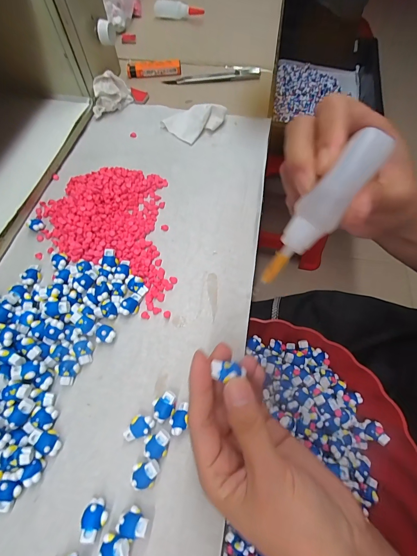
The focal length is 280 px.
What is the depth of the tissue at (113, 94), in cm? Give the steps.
Opposite edges: (109, 70), (109, 113)
Actual size ≈ 5.8 cm
Size in the image = 113 - 70 = 43 px
Depth = focal length · actual size / size in the image = 280 · 5.8 / 43 = 37.8 cm
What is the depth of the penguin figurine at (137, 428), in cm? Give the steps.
Opposite edges: (147, 415), (131, 441)
Actual size ≈ 2.2 cm
Size in the image = √((147 - 131)² + (441 - 415)²) = 31 px
Depth = focal length · actual size / size in the image = 280 · 2.2 / 31 = 19.9 cm
